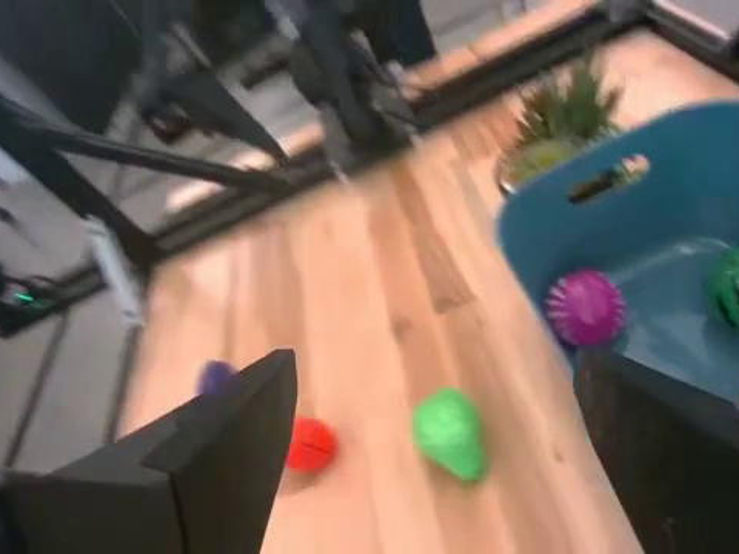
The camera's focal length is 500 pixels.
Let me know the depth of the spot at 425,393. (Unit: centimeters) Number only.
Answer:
40.6
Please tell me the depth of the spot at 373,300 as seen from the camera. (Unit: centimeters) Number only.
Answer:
49.8
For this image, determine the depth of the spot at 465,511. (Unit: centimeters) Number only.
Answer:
33.5
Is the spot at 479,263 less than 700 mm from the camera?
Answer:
Yes.
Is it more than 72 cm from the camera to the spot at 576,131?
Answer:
No.
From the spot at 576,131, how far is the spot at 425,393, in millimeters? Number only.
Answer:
249
